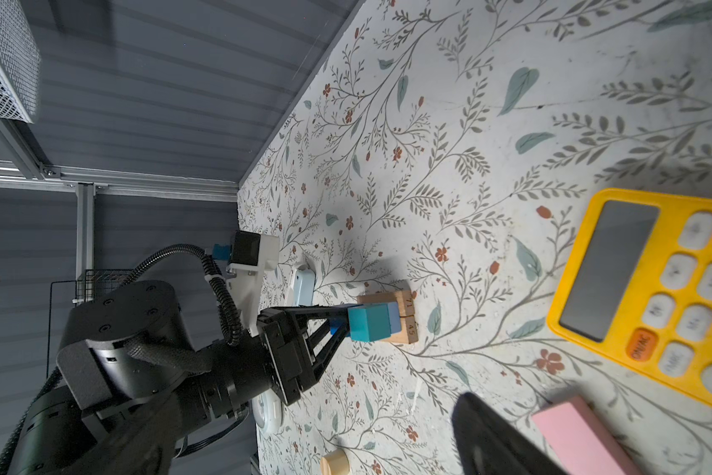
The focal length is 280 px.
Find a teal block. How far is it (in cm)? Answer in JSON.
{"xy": [369, 317], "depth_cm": 26.6}
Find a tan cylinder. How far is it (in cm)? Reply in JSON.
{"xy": [335, 466], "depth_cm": 38.8}
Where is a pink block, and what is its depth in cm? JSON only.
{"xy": [592, 456], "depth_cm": 16.5}
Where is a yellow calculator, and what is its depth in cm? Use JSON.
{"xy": [643, 303], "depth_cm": 14.6}
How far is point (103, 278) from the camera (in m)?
0.680
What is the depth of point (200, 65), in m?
0.455
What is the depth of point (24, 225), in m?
0.640
